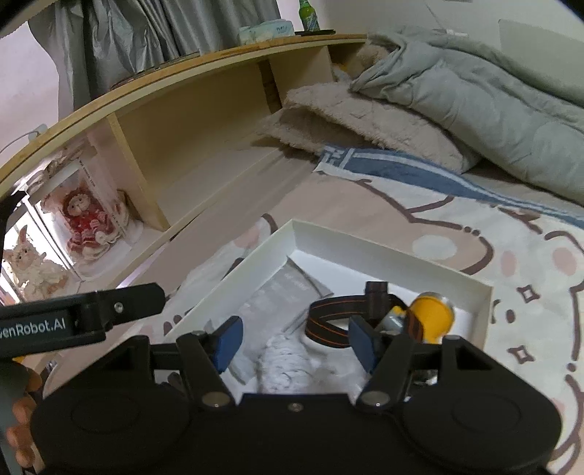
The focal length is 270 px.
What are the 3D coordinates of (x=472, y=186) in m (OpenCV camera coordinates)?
(0.323, -0.126, 0.417)

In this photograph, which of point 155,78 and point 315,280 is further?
point 155,78

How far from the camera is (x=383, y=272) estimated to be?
0.32m

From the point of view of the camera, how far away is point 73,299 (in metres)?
0.09

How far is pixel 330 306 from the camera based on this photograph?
0.842 ft

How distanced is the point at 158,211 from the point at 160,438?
1.630ft

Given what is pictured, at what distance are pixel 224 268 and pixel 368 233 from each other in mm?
214

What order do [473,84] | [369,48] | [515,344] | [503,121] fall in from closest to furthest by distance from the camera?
[515,344], [503,121], [473,84], [369,48]

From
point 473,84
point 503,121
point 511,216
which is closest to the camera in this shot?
point 511,216

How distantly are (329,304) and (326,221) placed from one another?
0.19 metres

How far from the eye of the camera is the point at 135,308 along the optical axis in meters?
0.13

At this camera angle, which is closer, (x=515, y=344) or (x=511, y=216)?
(x=515, y=344)

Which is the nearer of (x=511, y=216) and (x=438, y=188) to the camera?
(x=511, y=216)

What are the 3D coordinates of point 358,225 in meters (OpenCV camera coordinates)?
(0.094, -0.044, 0.411)

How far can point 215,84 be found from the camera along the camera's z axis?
707 millimetres

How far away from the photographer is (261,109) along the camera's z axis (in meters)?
0.89

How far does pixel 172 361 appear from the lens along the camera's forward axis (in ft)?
0.26

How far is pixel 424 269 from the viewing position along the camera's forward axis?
285mm

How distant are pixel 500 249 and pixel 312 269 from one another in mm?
278

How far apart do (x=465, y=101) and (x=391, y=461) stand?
23.40 inches

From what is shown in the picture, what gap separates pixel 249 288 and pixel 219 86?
71.6 centimetres

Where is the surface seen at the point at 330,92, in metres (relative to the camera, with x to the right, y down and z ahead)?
(0.071, -0.353, 0.517)

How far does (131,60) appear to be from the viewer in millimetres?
524
